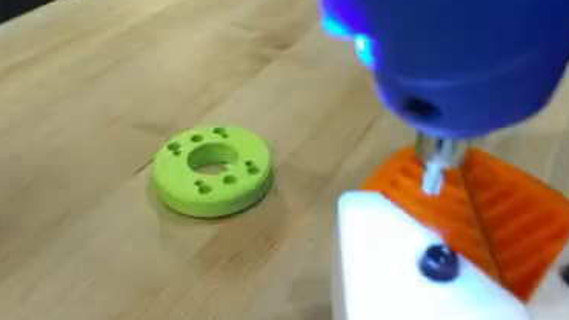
1. Guess how far the green disc seen at (212,171) is from the lens. (in metres) Reply in plain English.
About 0.439 m from the camera.
2. Figure out whether the point at (26,31) or the point at (11,8) is nearer the camera. Reply in plain English.
Closer: the point at (26,31)
3. Please report the distance between the lens and the point at (294,0). (in metres) Reply in plain English.
Somewhere near 0.697 m.
4. 1 m — is the point at (25,28) closer than that to the camera?
Yes.
5. The point at (343,79) or the point at (503,77): which one is nearer the camera? Reply in plain English.
The point at (503,77) is closer.
